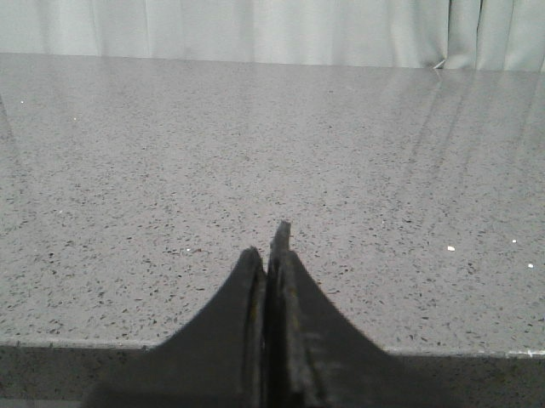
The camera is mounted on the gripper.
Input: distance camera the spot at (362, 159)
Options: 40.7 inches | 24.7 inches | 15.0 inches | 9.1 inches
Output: 15.0 inches
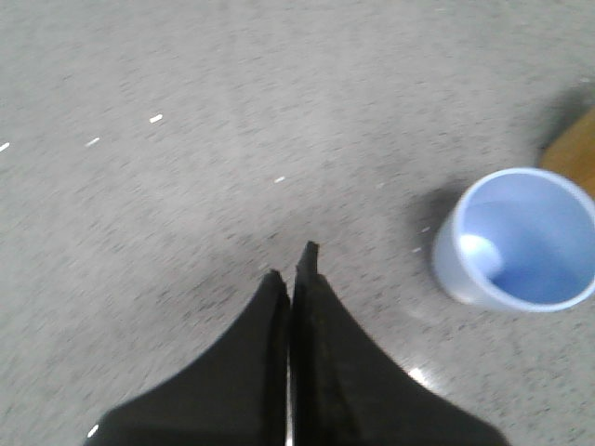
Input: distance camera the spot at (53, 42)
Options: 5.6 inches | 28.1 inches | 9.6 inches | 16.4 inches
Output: 16.4 inches
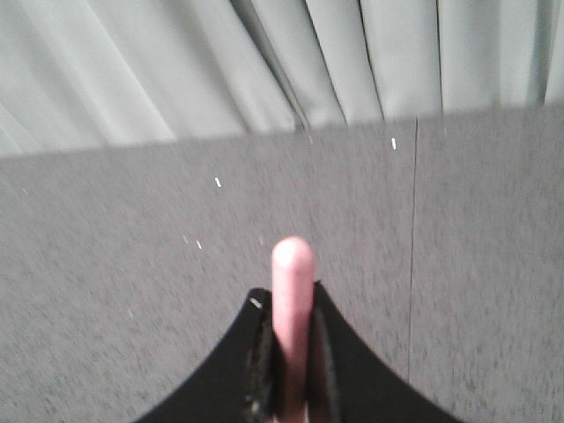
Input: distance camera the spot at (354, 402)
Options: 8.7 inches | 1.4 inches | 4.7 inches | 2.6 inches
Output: 2.6 inches
